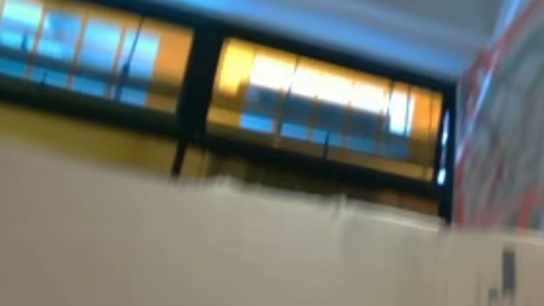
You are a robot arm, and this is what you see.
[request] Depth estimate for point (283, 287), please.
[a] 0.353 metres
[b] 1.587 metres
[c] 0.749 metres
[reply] [c] 0.749 metres
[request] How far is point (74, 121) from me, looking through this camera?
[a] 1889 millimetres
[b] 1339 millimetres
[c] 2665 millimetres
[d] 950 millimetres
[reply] [c] 2665 millimetres
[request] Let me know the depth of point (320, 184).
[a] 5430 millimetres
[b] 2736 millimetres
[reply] [b] 2736 millimetres
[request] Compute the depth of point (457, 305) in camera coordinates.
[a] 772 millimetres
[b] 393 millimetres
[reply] [a] 772 millimetres
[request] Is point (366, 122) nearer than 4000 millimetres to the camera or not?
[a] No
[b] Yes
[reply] [b] Yes
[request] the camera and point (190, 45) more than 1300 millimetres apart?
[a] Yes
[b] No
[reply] [a] Yes
